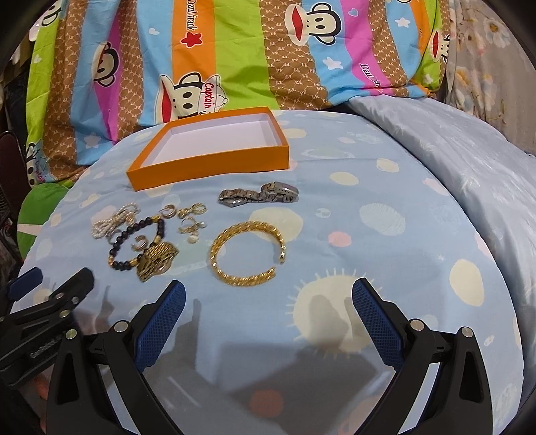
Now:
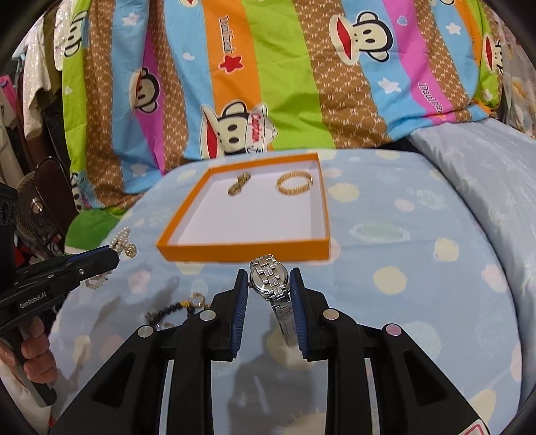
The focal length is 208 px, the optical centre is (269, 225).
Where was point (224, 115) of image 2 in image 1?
[181, 84]
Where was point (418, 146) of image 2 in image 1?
[355, 109]
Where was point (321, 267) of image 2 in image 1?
[283, 172]
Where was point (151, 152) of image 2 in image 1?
[105, 123]
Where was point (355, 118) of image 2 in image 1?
[300, 86]
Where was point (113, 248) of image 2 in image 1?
moved
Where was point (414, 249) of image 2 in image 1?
[359, 163]
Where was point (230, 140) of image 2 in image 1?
[184, 105]
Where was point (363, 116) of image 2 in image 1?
[307, 86]
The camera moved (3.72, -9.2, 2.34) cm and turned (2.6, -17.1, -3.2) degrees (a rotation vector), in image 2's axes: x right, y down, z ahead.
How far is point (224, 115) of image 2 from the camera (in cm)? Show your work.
In image 1: (181, 84)
Lens distortion: too large to triangulate
Depth ≈ 49.1 cm
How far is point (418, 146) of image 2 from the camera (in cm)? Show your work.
In image 1: (355, 109)
Lens distortion: too large to triangulate
Depth ≈ 33.9 cm
